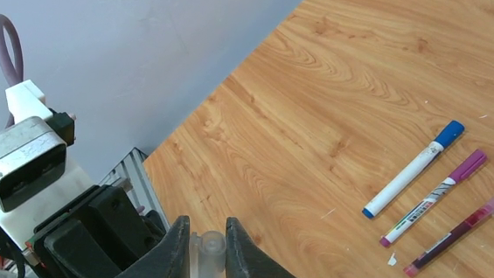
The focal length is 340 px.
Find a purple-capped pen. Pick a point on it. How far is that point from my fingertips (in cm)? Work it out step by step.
Where the fingertips would meet: at (196, 223), depth ≈ 14.9 cm
Purple-capped pen: at (477, 158), depth ≈ 35.0 cm
Forward = object depth − fingertip depth = 35.0 − 14.9 = 20.1 cm
Right of the fingertips ≈ 28.3 cm
Down from the fingertips ≈ -4.0 cm
Total distance = √(forward² + right² + down²) = √(20.1² + 28.3² + (-4.0)²) = 34.9 cm
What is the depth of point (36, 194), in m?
0.201
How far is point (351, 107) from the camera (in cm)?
48.6
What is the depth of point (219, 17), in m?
0.685
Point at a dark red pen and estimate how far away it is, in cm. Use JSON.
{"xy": [411, 270], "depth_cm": 34.3}
